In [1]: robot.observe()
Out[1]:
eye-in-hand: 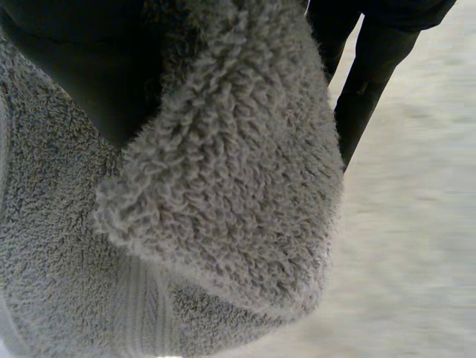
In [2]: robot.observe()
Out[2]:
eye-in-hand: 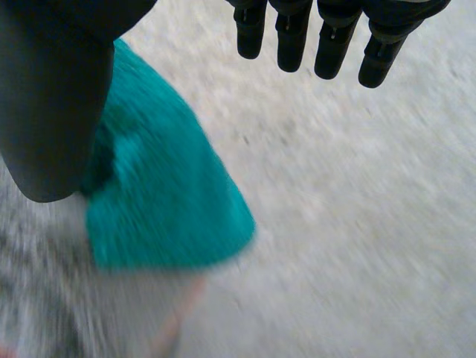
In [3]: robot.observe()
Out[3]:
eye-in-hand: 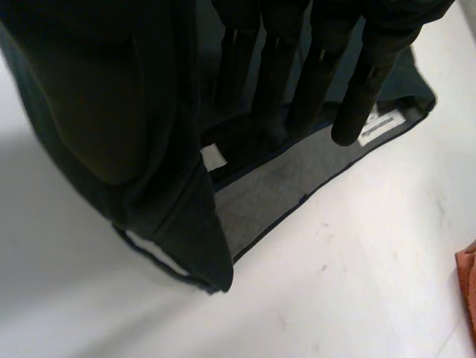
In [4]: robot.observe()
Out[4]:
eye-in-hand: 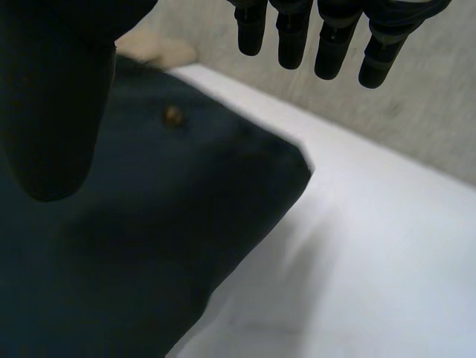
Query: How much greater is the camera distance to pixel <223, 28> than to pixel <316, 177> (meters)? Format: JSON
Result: {"result_m": 0.313}
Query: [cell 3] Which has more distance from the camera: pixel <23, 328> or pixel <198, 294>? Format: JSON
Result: {"result": "pixel <198, 294>"}
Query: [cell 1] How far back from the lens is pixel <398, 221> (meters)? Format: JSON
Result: {"result_m": 0.482}
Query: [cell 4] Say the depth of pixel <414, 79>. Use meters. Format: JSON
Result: {"result_m": 0.522}
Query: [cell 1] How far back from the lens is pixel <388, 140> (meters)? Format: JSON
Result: {"result_m": 0.516}
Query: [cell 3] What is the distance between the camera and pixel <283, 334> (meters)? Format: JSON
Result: {"result_m": 0.197}
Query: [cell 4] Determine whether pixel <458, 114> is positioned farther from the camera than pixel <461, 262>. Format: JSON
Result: {"result": true}
